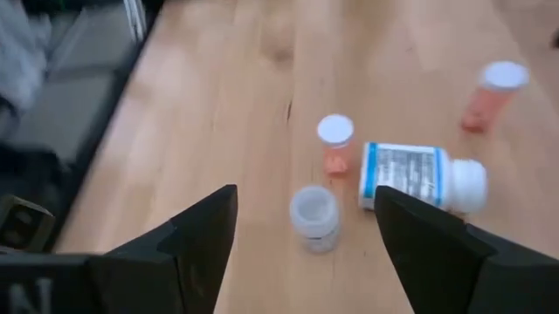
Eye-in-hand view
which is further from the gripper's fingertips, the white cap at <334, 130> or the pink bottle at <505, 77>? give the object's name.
the pink bottle
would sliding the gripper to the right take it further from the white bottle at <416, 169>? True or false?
false
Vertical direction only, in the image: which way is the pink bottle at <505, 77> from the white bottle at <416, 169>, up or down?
up
